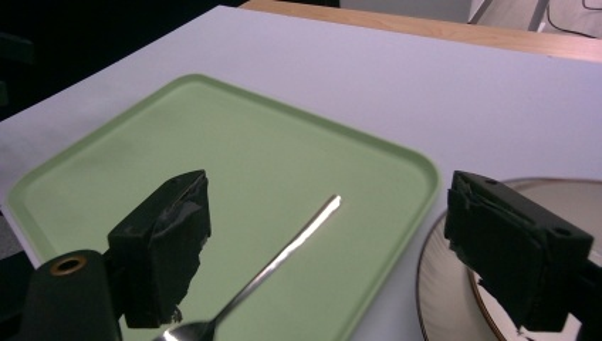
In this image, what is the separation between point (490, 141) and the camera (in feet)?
0.937

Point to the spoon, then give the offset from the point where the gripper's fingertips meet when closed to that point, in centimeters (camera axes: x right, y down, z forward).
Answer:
[287, 252], offset (-1.9, 5.7, 12.9)

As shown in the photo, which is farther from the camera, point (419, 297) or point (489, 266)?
point (419, 297)

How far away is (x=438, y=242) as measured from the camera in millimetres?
198

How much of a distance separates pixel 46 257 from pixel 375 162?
307mm

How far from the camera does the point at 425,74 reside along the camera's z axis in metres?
0.371

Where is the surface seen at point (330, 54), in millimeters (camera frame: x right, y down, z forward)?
(42, -164, 439)

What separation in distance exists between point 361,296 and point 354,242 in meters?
0.042

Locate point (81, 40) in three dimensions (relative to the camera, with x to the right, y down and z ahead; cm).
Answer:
(-59.1, -35.1, 82.8)

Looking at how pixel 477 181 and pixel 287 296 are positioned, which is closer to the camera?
pixel 477 181

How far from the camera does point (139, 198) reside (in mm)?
307

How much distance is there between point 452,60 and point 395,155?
7.37 inches

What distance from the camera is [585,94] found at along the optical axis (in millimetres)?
306

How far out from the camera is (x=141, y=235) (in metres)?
0.064

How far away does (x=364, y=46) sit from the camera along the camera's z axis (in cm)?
44.2

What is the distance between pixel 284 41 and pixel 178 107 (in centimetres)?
20.0

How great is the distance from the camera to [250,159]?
0.318 m

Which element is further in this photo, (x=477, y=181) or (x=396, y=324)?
(x=396, y=324)

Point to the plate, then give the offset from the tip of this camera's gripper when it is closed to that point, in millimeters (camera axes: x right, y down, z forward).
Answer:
(445,283), offset (80, 63, 75)
